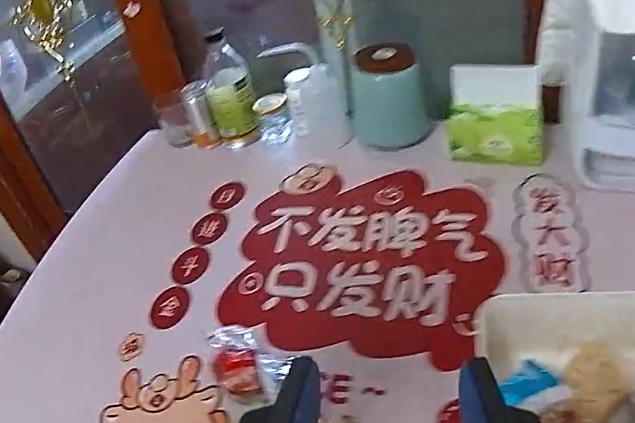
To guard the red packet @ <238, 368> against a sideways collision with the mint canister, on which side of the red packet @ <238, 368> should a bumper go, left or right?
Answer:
right
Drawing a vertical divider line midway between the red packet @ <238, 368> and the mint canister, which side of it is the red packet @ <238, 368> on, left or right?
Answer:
left
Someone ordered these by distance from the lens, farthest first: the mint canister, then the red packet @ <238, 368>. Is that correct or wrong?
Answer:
correct
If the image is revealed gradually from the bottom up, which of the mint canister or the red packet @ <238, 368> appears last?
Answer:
the mint canister
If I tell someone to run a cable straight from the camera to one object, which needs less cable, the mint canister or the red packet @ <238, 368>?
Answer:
the red packet
